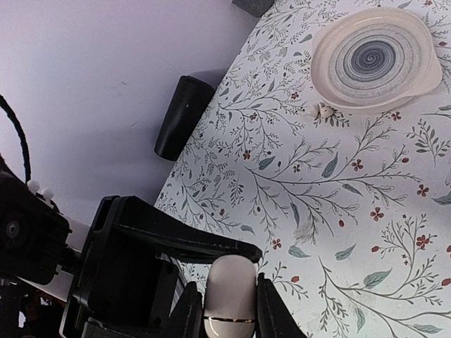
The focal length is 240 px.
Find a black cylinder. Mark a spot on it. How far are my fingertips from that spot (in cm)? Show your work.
Where the fingertips would meet: at (229, 290), depth ≈ 9.3 cm
Black cylinder: at (181, 116), depth ≈ 56.3 cm
Ahead = object depth - fingertip depth = 56.3 - 9.3 = 47.0 cm
Right of the fingertips ≈ -10.9 cm
Down from the fingertips ≈ -17.5 cm
Total distance = √(ahead² + right² + down²) = √(47.0² + (-10.9)² + (-17.5)²) = 51.3 cm
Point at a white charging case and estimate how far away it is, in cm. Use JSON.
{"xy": [229, 278], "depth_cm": 8.5}
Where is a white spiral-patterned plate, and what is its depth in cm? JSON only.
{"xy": [423, 77], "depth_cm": 19.4}
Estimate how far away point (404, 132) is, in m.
0.213
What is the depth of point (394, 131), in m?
0.223
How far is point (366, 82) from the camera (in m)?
0.257
